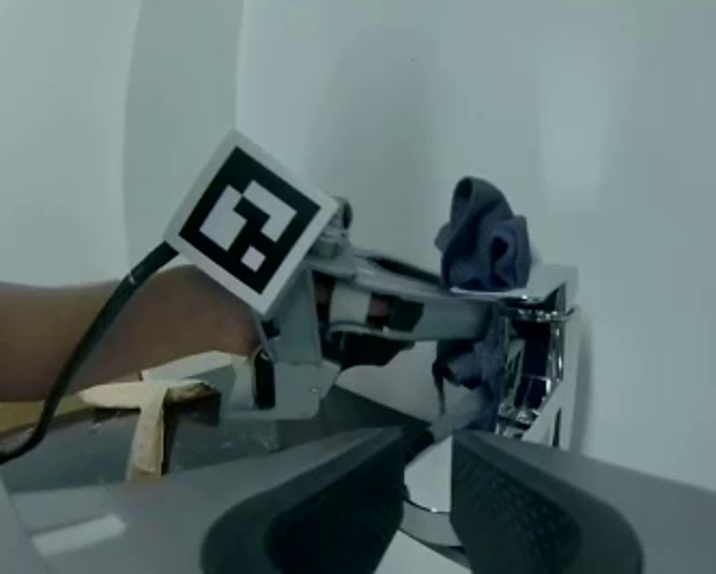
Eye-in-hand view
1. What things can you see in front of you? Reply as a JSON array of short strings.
["person's arm", "hand-held gripper device", "black and white square marker", "black cable", "dark blue cloth", "shiny metal fixture", "pale T-shaped object", "white wall", "dark gripper jaws"]
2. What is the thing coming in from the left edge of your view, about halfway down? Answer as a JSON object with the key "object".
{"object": "a person's bare arm"}
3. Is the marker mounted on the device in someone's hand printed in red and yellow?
No, the marker is printed in black and white.
4. Would the point at (545, 347) be farther from the viewpoint than the cloth at (482, 244)? Format: JSON
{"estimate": false}
